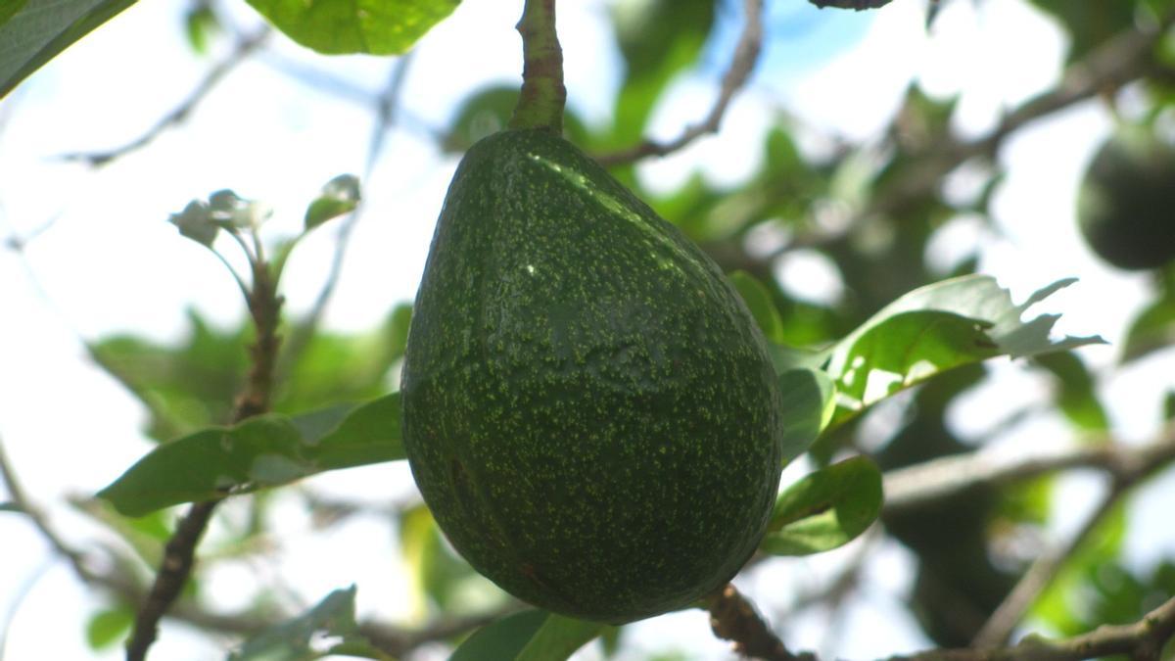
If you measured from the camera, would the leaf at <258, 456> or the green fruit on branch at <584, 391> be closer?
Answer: Looks like the green fruit on branch.
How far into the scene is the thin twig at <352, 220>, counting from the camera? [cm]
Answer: Approximately 69.2 cm.
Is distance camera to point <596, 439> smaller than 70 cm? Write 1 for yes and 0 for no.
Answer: 1
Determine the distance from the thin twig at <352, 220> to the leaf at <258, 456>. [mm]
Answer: That's roughly 214 mm.
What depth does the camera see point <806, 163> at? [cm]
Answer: About 99.4 cm from the camera.
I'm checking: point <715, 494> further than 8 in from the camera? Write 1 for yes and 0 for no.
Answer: 1
